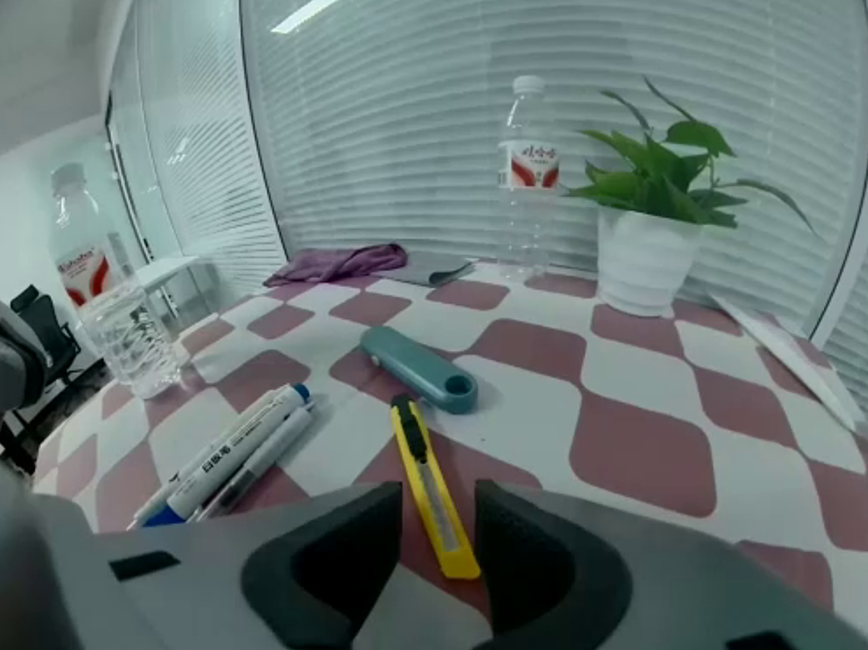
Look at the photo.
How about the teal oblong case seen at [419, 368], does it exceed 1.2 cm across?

Yep

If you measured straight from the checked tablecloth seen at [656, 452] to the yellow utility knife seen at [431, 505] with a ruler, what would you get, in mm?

123 mm

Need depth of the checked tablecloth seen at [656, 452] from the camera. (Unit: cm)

11.6 cm

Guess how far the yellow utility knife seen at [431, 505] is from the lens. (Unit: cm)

10.8 cm

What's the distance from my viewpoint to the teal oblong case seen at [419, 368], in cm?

16.8 cm

